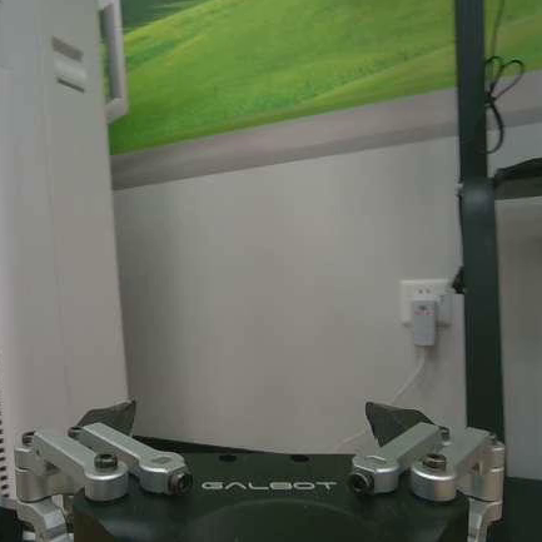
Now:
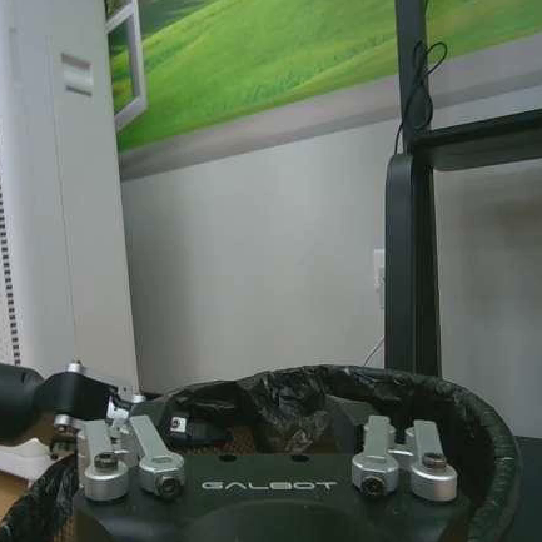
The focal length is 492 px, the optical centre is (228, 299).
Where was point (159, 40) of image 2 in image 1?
[145, 36]
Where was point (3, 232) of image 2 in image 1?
out of view
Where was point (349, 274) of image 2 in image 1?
[374, 306]
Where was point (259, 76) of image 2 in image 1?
[270, 84]
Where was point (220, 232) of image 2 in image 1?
[219, 255]
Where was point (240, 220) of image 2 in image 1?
[244, 243]
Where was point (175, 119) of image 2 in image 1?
[164, 126]
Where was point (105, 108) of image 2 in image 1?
[98, 105]
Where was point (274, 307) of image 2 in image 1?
[284, 341]
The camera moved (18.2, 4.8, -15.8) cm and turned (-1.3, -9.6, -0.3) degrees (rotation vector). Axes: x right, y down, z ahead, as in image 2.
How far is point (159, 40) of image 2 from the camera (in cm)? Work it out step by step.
In image 1: (145, 36)
Lens distortion: small
Corrected for the turn = (145, 36) rotated by (1.3, 9.6, 0.3) degrees = (229, 25)
Shift in x = 229 - 159 = 70 px
Pixels from centre = 229 - 228 = 1 px
Depth = (focal length * move right - pixels from centre * move ahead) / shift = (492 * 18.2 - 1 * (-15.8)) / 70 = (8954.4 - (-15.8)) / 70 = 8970.2 / 70 = 128.1 cm
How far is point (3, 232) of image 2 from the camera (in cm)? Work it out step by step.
In image 1: out of view, so can't triangulate
Estimated depth ≈ 88.6 cm
